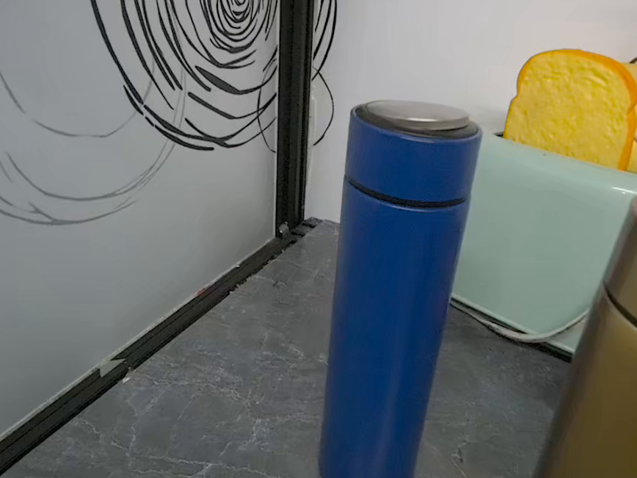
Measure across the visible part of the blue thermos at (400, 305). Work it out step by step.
Real size ≈ 5.9 cm
Edges: (333, 298), (447, 311)
Size in the image = sqrt((447 - 333)^2 + (311 - 298)^2) = 115 px
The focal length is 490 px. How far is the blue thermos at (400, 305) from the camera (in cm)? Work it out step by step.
Depth = focal length * real size / size in the image = 490 * 5.9 / 115 = 25.1 cm
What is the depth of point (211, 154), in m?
0.513
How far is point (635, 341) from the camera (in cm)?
15.3
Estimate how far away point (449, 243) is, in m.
0.237
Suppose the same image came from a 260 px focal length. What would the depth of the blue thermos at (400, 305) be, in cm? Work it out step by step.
Depth = focal length * real size / size in the image = 260 * 5.9 / 115 = 13.3 cm
